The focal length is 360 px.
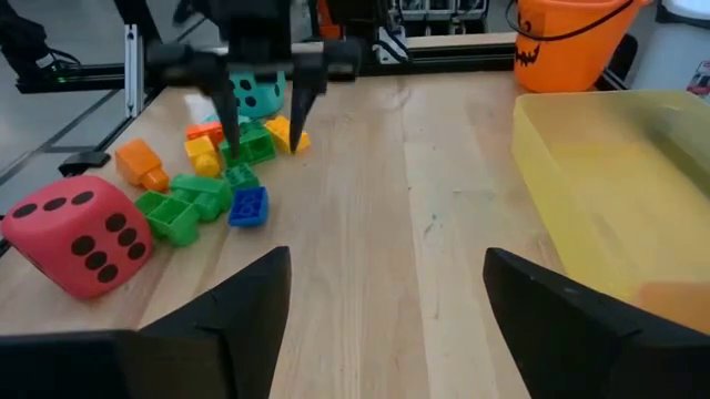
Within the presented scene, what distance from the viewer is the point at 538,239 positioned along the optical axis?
32.9 centimetres

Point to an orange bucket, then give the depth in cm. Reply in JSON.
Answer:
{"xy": [564, 44], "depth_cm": 45.4}

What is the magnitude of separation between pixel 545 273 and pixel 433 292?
219mm

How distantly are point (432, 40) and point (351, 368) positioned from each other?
2.006 feet

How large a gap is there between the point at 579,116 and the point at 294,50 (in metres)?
0.32

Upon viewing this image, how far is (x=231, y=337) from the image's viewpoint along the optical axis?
6.5 centimetres

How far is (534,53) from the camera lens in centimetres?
48.4

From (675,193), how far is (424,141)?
0.863 ft

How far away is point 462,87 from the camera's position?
557 mm

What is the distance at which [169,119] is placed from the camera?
54.4cm

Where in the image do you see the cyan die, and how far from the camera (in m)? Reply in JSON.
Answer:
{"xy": [257, 93], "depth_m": 0.502}

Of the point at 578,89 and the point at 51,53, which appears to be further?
the point at 51,53

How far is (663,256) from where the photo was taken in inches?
12.07

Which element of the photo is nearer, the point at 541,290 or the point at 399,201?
the point at 541,290

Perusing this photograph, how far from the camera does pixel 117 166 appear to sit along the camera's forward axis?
1.350 ft

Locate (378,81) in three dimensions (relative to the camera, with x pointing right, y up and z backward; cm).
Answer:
(3.6, 19.9, -59.4)

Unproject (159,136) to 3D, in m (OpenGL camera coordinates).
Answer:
(-0.282, 0.092, -0.507)

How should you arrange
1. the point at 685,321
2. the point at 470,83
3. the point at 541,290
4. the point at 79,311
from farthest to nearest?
the point at 470,83 > the point at 79,311 > the point at 685,321 > the point at 541,290

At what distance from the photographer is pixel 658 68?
163.0cm
